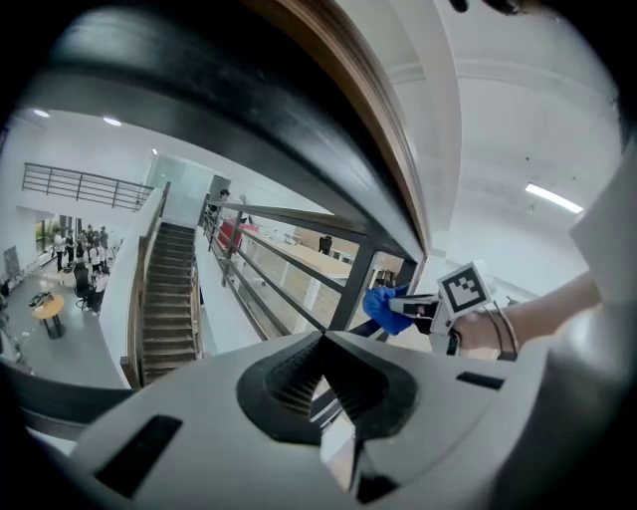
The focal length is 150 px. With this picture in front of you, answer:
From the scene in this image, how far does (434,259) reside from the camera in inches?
122.66

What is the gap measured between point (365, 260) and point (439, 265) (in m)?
3.706

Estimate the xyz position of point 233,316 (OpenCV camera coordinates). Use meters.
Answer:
(-0.745, 0.517, 1.120)

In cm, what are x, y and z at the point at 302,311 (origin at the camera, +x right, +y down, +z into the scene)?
(-8.3, 24.4, 63.0)

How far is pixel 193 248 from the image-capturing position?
12.674 feet

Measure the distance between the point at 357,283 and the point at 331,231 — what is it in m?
0.231

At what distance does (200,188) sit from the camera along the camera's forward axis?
5.199 metres

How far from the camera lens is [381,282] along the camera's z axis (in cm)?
378.6

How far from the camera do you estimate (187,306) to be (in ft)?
9.468

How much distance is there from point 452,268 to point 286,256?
3.886m

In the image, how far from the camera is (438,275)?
118.82 inches

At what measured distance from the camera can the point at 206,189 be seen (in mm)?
5399

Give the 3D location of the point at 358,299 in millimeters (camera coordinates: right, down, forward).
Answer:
(129, 150, 494)

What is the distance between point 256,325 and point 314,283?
1.613ft

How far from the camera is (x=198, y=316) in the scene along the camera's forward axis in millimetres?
2460

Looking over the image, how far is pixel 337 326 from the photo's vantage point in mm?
510

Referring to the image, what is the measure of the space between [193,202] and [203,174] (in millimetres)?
1319
